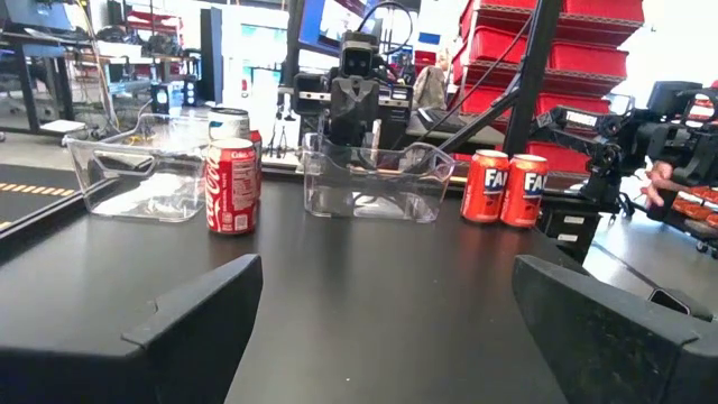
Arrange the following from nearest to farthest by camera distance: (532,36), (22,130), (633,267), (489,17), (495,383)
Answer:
1. (495,383)
2. (532,36)
3. (489,17)
4. (633,267)
5. (22,130)

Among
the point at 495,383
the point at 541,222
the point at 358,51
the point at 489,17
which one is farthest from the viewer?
the point at 489,17

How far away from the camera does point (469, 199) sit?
2.130 ft

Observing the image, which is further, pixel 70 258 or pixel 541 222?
pixel 541 222

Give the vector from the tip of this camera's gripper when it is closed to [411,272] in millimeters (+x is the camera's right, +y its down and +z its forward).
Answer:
(52, 64, 353)

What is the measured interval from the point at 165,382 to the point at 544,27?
81.2cm

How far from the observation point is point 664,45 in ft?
10.183

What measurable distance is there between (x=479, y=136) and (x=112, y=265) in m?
1.112

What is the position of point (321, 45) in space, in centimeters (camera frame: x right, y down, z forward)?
(-13.5, -53.6, 120.5)

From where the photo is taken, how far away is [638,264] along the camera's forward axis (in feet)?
9.001

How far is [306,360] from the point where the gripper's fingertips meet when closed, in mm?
236

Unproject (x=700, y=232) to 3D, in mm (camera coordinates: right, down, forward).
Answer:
(2957, 230, 3141)

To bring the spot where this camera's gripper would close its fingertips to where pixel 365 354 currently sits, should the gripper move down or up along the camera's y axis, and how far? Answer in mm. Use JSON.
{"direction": "down", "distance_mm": 112}

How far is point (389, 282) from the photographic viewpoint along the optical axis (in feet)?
1.436

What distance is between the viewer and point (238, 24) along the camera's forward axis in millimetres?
4326

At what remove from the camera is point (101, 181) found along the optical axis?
498 millimetres

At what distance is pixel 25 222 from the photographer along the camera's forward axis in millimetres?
437

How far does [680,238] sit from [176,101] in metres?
5.478

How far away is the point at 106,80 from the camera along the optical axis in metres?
3.699

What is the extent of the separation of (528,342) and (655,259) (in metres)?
3.298

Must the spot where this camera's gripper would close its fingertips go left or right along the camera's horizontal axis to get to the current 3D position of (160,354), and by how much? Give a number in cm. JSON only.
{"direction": "left", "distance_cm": 4.4}

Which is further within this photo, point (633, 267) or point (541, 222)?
point (633, 267)

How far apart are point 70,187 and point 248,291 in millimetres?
3466

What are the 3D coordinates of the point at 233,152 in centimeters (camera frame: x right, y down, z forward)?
(-16.3, -6.9, 46.0)

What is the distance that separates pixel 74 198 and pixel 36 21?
4225mm

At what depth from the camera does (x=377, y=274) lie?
45.1cm

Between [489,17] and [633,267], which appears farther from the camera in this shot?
[633,267]
